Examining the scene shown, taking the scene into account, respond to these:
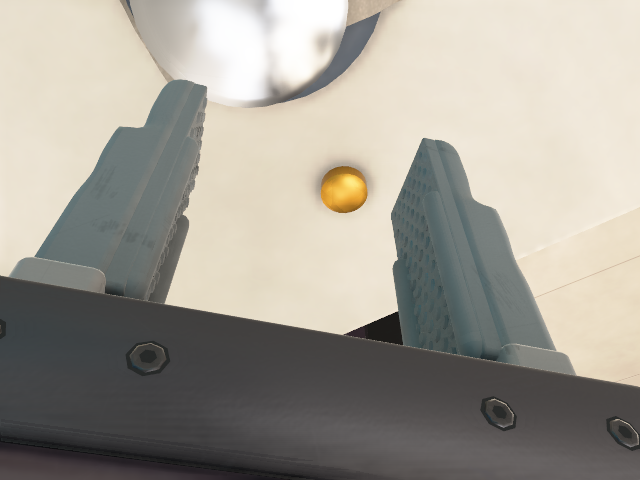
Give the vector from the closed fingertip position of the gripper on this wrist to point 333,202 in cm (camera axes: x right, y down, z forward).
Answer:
(1.4, -0.5, 25.6)

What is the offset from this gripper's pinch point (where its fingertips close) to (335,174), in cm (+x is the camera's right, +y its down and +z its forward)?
(1.5, -2.5, 24.5)

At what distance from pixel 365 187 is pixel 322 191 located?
0.03 meters

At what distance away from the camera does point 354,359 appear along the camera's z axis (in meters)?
0.07

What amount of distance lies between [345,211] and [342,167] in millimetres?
35

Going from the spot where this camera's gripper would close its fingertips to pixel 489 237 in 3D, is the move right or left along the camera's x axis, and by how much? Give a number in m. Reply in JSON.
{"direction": "right", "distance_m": 0.040}

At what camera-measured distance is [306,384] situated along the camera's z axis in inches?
2.48

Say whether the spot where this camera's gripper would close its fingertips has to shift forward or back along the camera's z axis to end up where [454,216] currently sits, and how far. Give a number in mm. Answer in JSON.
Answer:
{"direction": "back", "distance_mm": 32}

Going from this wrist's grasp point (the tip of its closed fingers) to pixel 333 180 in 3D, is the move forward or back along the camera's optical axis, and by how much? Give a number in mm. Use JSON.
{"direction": "forward", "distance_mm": 246}

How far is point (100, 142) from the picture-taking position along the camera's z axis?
1.294 feet

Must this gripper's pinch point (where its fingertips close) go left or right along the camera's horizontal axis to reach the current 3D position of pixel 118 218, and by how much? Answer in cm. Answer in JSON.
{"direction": "left", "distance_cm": 3.0}

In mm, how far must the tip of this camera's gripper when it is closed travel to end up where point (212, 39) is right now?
155

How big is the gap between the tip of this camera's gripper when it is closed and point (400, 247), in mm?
37

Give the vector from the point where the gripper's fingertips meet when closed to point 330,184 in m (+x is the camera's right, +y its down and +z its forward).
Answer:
(0.012, -0.017, 0.247)

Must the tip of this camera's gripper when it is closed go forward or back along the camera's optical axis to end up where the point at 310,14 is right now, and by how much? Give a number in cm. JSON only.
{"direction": "forward", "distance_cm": 11.5}

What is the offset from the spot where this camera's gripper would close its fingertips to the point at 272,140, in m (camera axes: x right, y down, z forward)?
(-0.031, -0.049, 0.240)

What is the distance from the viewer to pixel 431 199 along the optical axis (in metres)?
0.12

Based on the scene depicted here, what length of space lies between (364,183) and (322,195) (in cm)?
3.3

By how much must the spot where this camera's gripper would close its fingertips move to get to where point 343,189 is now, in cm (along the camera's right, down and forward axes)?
(2.1, -1.4, 24.9)

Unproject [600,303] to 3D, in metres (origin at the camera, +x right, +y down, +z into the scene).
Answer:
(0.784, 0.178, 1.488)
